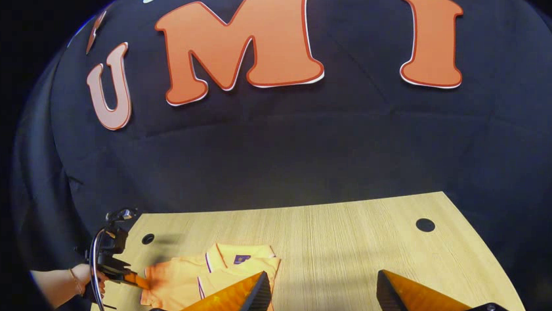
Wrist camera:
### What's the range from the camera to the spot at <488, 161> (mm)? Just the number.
380

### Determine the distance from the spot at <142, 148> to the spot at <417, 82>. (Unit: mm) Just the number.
734

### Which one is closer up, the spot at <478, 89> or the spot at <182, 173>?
spot at <478, 89>

